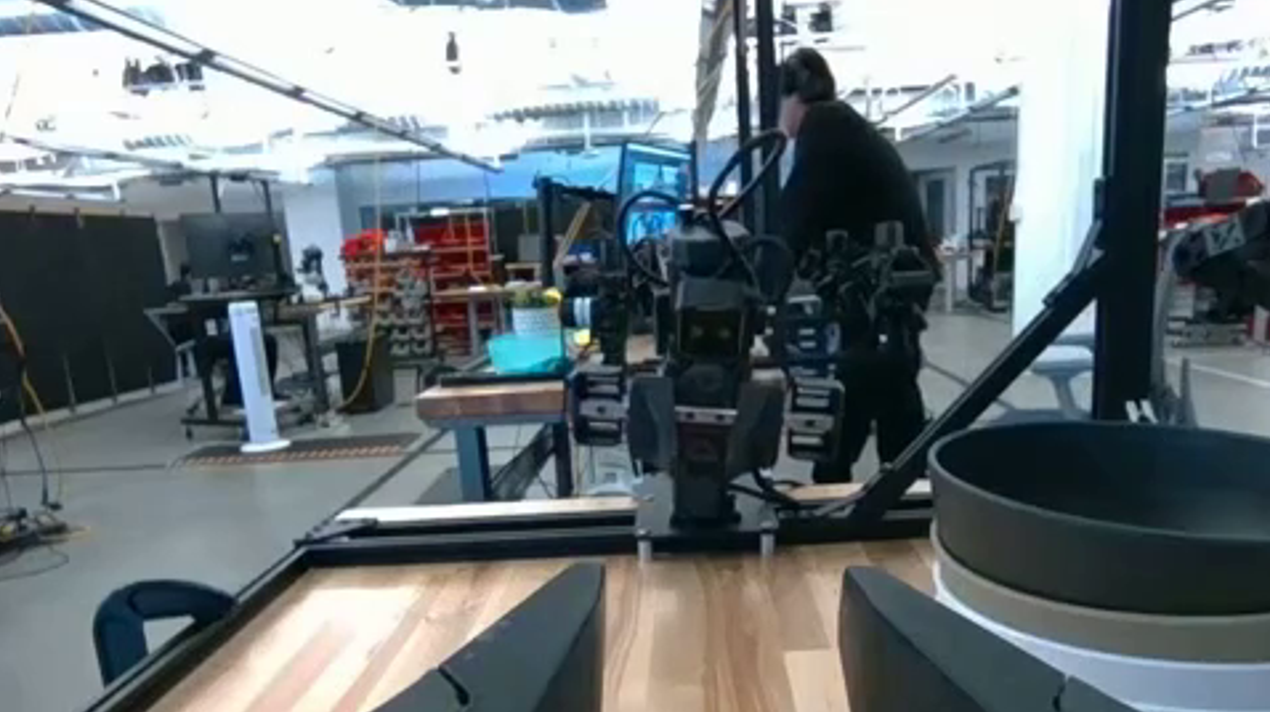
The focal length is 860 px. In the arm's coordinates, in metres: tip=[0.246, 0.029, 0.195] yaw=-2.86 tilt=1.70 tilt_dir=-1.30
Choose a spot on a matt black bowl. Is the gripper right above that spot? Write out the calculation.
Matt black bowl: at (1074, 540)
Where the gripper would land: below the image
Error right in the image ≈ 0.108 m
Error up in the image ≈ 0.137 m
Image right, in the arm's axes = (cos(yaw), sin(yaw)) = (cos(-2.86), sin(-2.86)) = (-0.961, -0.278)
Image up, in the arm's axes = (-sin(yaw), cos(yaw)) = (0.278, -0.961)
Move = error right · image right + error up · image up = 0.108 · (-0.961, -0.278) + 0.137 · (0.278, -0.961) = (-0.066, -0.162) m
New position = tip + move = (0.246, 0.029) + (-0.066, -0.162) = (0.180, -0.133) m
Distance to move = √((-0.066)² + (-0.162)²) = 0.175 m
Lined up (within 0.02 m)? 0.175 ≥ 0.02, so no
